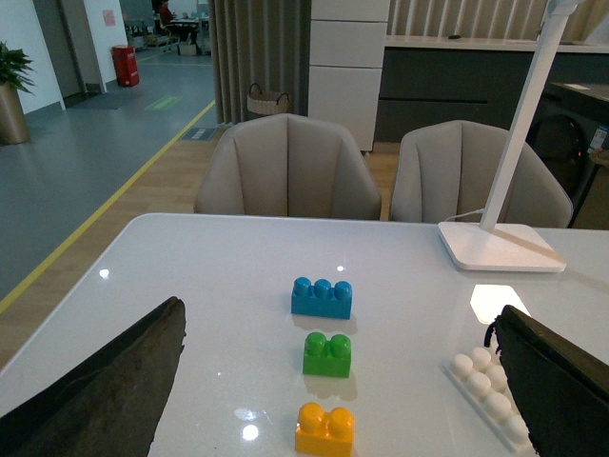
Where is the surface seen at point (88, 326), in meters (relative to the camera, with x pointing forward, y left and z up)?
(0.589, 0.337, -0.145)

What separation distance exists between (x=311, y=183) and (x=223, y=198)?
9.44 inches

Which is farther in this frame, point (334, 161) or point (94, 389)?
point (334, 161)

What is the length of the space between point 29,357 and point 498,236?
87.6 cm

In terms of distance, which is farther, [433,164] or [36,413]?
[433,164]

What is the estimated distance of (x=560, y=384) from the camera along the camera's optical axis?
0.253 ft

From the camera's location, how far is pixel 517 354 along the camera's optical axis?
0.090 meters

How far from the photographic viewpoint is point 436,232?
0.869 meters

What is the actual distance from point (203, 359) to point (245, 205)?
1.862 feet

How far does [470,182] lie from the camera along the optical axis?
1.017m

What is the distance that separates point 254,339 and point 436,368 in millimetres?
264

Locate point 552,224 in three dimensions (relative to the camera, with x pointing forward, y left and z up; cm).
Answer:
(96.1, -63.5, 2.4)

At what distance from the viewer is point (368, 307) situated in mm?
638

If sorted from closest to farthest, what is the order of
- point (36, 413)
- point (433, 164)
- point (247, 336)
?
point (36, 413), point (247, 336), point (433, 164)

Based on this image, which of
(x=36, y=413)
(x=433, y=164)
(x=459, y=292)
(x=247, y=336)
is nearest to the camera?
(x=36, y=413)

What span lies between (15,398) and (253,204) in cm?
67.8

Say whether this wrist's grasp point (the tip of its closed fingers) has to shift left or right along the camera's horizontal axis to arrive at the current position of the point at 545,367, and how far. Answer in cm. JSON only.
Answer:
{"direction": "right", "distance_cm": 4.3}

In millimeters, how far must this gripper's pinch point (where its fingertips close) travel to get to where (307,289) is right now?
491

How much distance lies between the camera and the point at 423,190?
3.236ft

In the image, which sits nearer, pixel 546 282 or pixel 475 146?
pixel 546 282

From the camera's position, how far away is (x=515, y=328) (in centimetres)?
9.1

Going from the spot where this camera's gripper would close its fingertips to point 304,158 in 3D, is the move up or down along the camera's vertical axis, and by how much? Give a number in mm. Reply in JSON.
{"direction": "up", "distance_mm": 222}

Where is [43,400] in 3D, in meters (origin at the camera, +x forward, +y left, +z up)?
(0.064, 0.044, -0.028)

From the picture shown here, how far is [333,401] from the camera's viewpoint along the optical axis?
0.481 meters

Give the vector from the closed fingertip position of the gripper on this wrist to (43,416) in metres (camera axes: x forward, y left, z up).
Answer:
(-0.041, 0.051, -0.008)

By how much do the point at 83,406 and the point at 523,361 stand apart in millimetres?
91

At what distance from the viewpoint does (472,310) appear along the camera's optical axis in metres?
0.644
